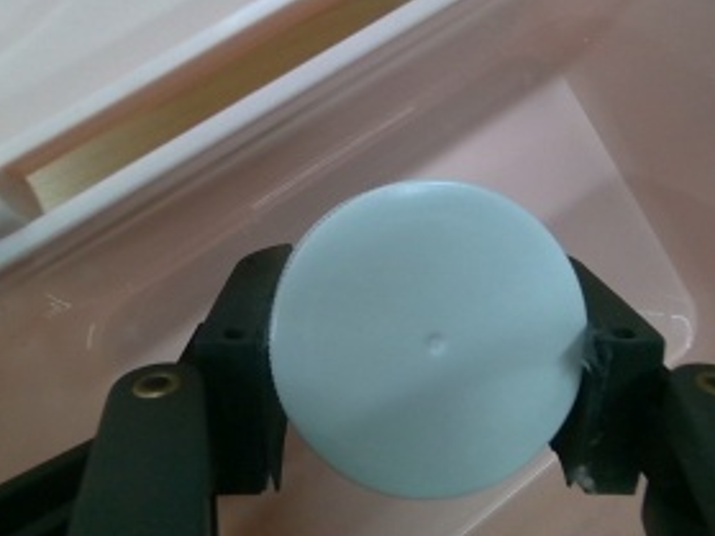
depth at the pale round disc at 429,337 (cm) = 7.6
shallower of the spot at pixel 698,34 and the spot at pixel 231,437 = spot at pixel 231,437
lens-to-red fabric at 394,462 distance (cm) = Not visible
